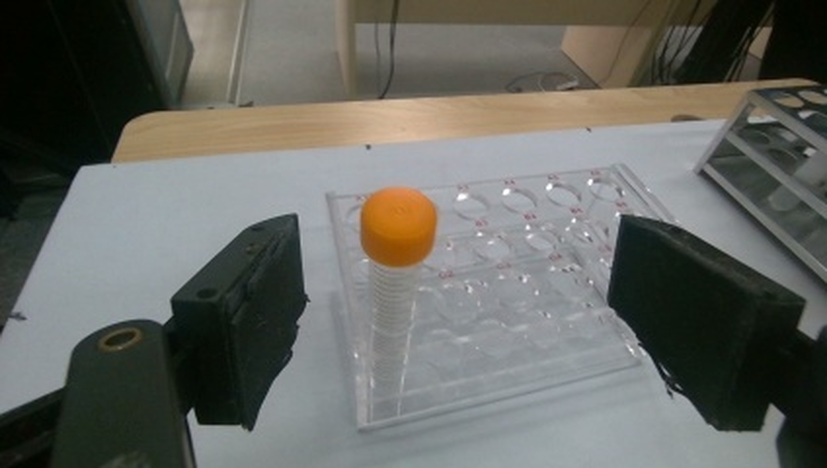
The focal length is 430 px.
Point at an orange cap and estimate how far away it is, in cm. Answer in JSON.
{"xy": [396, 209], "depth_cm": 11.3}
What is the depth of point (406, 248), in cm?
11.0
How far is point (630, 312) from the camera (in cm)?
9.3
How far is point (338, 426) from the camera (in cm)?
19.0
